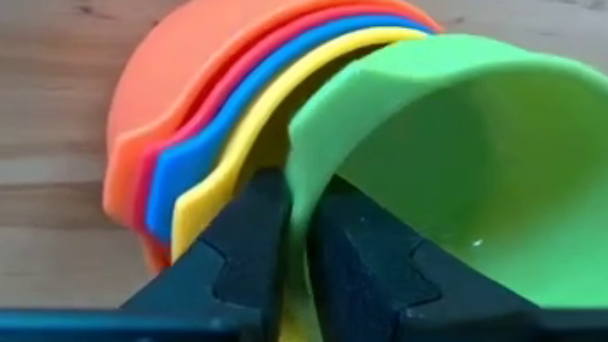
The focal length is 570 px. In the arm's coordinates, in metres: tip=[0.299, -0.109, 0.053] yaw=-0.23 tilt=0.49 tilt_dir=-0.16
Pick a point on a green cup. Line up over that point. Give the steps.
Green cup: pixel (487, 136)
Spot straight below the gripper: (175, 98)
Offset right in the picture ≈ 0.042 m
Offset up in the picture ≈ 0.007 m, ignoring height (the point only appears below the landing spot because of the viewpoint)
Picture right, in the arm's axes = (cos(yaw), sin(yaw)) = (cos(-0.23), sin(-0.23)) = (0.974, -0.228)
Picture up, in the arm's axes = (-sin(yaw), cos(yaw)) = (0.228, 0.974)
Move = offset right × picture right + offset up × picture up = 0.042 × (0.974, -0.228) + 0.007 × (0.228, 0.974) = (0.043, -0.003) m
New position = tip + move = (0.299, -0.109) + (0.043, -0.003) = (0.342, -0.112) m
Length of the move = √(0.043² + (-0.003)²) = 0.043 m
Already lined up (within 0.02 m)? 0.043 ≥ 0.02, so no
